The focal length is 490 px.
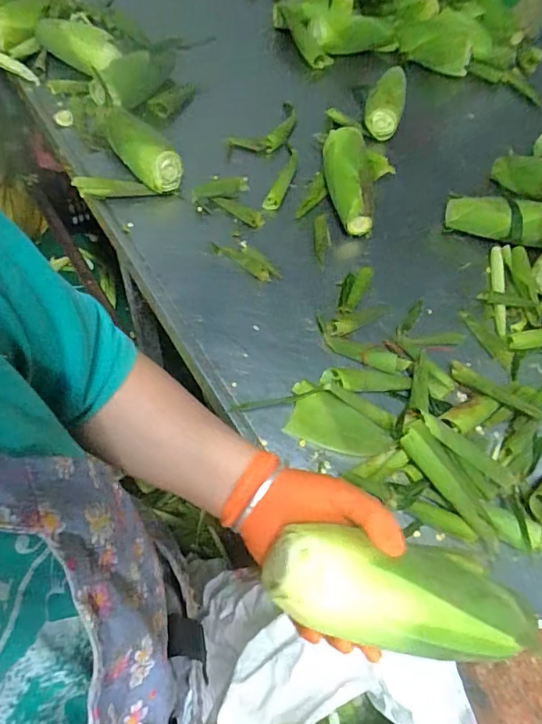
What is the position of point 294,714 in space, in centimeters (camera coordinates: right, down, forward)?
(2.3, 34.8, 48.4)

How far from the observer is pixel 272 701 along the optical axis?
1.562 ft

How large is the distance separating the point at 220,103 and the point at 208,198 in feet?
1.533

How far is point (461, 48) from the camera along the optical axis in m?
1.045

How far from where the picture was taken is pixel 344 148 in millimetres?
827

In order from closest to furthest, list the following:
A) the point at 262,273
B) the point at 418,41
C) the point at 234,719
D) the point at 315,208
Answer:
the point at 234,719 → the point at 262,273 → the point at 315,208 → the point at 418,41

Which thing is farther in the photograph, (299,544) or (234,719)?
(234,719)

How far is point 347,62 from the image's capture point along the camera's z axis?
106.4 cm

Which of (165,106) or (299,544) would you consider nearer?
(299,544)

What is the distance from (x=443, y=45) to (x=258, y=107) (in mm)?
412

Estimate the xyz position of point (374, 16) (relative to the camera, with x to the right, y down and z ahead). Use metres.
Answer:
(0.226, -0.754, 1.066)

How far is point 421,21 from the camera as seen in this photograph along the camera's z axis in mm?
1042

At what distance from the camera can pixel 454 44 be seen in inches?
40.93

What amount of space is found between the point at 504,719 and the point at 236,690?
0.856 feet

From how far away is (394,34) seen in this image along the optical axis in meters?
1.064

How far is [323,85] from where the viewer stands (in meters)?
1.100

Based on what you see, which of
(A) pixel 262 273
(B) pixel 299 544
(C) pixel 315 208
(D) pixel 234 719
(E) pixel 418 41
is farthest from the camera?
(E) pixel 418 41

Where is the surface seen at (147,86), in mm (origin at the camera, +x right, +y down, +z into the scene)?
(-252, -560, 994)

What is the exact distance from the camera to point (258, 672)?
49.6 centimetres

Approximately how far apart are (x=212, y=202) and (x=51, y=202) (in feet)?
0.846

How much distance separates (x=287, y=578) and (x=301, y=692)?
24.9cm

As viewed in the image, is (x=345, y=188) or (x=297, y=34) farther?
(x=297, y=34)
